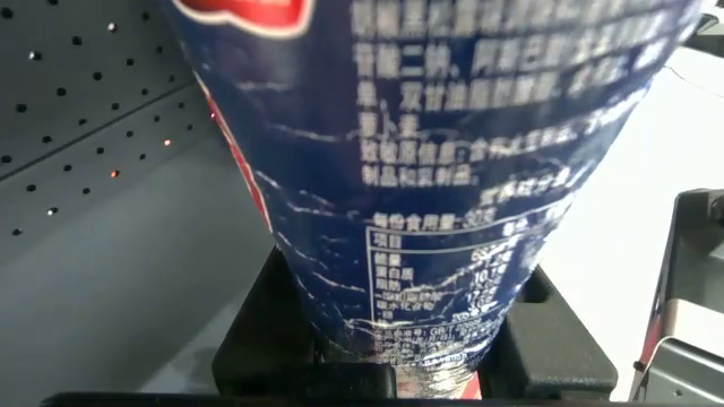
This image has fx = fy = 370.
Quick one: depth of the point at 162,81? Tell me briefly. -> Depth: 0.297 metres.
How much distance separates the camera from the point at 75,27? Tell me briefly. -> The camera is 0.235 metres from the point at 75,27.
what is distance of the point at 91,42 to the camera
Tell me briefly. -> 0.245 metres.
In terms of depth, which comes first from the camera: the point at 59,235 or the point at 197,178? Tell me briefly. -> Pretty sure it's the point at 59,235.
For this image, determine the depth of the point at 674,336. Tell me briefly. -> It's roughly 0.337 metres from the lens.
